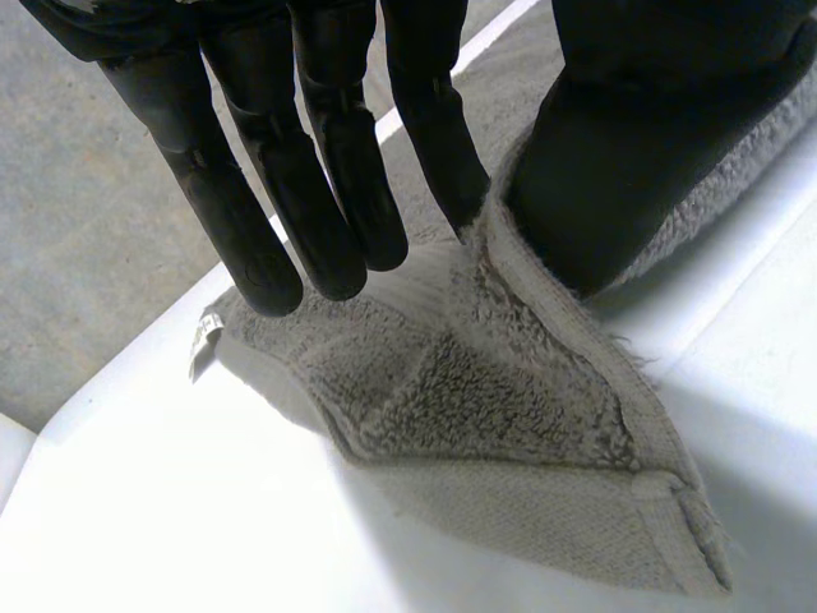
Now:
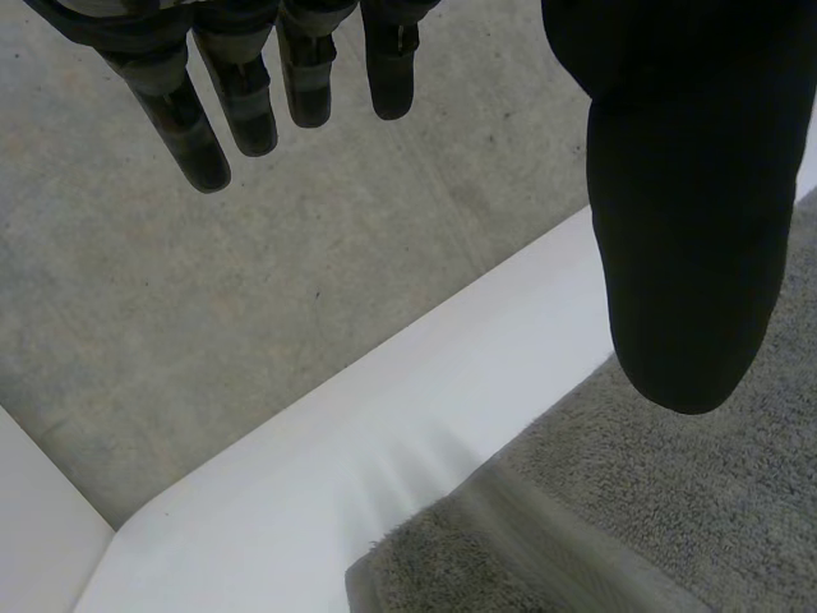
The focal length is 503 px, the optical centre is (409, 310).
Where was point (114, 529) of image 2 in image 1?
[36, 433]
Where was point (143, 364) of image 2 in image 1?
[18, 248]
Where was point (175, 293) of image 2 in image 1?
[35, 156]
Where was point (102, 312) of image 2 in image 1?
out of view
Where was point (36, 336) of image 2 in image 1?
out of view
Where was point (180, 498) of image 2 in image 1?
[102, 384]
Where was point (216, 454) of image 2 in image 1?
[134, 337]
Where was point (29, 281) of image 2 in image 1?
out of view
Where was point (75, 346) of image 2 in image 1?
out of view
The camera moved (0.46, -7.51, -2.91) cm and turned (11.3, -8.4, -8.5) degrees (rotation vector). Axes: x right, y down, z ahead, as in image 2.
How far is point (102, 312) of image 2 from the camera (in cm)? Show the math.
Same point in image 1: out of view, so can't triangulate
Estimated depth ≈ 57.3 cm
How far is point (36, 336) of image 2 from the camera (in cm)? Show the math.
Same point in image 1: out of view, so can't triangulate
Estimated depth ≈ 55.8 cm
